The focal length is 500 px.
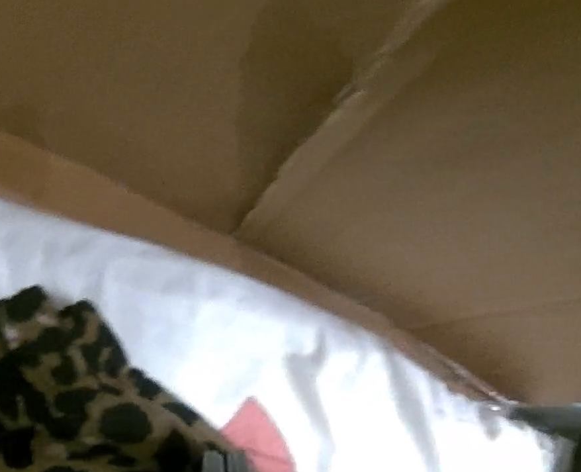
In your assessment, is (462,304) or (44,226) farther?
(462,304)

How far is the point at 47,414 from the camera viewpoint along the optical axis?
135 mm

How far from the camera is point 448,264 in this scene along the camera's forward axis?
0.229m

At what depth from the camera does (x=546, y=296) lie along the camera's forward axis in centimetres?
21.4

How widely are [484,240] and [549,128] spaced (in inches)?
2.93

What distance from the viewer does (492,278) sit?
0.729 ft

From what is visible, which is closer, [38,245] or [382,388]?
[38,245]

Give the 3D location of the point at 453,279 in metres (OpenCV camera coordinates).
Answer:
(0.083, 0.019, 0.238)

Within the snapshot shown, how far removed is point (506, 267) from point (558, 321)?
0.169 ft

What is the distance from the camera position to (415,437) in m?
0.223

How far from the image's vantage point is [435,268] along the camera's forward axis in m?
0.237

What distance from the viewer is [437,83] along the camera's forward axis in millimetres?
146

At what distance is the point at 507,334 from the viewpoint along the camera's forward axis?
0.854 ft

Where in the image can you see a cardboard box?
[225, 80]

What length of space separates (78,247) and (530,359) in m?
0.258

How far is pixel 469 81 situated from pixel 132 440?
154mm

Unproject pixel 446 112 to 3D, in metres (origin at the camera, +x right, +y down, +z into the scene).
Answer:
(0.052, -0.042, 0.154)

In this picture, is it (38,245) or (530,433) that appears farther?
(530,433)
